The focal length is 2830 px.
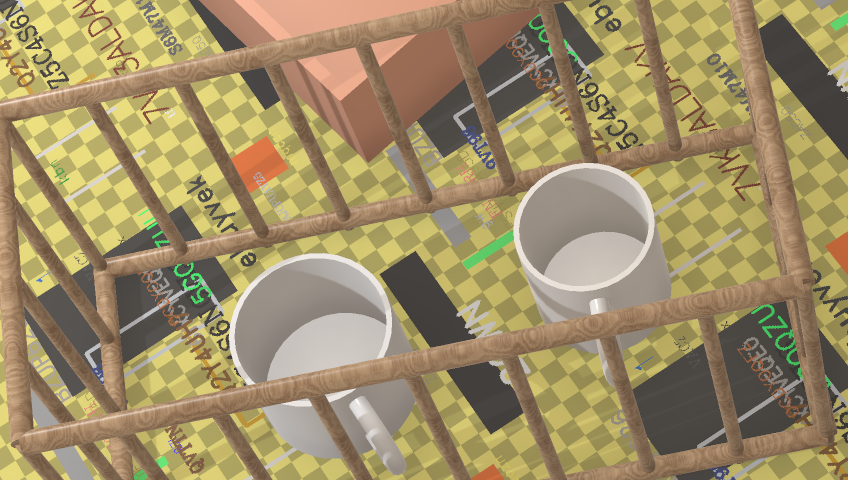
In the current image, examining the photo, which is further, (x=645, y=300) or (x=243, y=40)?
(x=243, y=40)

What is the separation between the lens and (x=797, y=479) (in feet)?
4.83

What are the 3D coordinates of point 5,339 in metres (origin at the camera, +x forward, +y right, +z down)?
(1.363, -0.202, 0.048)

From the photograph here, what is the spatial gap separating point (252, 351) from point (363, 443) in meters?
0.08

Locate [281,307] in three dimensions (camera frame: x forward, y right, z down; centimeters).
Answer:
(153.0, -7.7, 3.6)

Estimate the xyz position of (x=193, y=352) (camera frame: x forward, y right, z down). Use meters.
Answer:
(1.569, -0.128, 0.062)

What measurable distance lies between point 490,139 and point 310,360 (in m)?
0.16

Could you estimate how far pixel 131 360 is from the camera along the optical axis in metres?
1.57

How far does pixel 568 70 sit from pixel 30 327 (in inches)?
13.91

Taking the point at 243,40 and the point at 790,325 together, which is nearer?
the point at 790,325

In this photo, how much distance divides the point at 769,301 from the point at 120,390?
41.5 cm

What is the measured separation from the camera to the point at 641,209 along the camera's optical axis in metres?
1.49

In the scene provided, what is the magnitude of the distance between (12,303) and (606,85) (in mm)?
393

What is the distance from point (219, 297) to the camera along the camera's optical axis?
1.58 meters

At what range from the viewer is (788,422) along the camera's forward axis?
1.49m

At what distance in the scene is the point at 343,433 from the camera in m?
1.38

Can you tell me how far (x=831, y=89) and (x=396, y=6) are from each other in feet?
0.84

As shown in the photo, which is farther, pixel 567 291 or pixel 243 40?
pixel 243 40

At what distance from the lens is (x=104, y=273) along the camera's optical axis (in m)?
1.58

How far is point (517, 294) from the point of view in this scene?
1547 mm

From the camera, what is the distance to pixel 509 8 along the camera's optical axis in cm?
139.3
